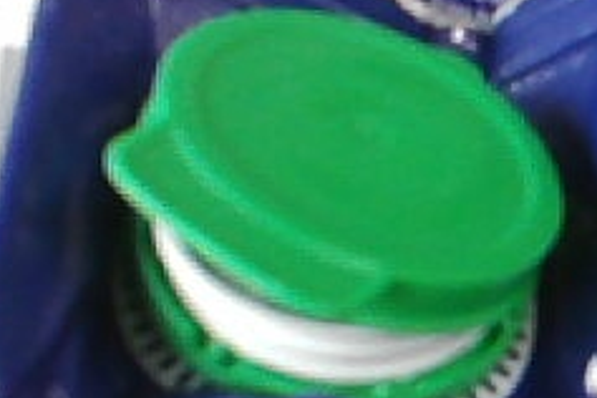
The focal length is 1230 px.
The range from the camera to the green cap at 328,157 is 79 mm.
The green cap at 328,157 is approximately 27 mm in width.
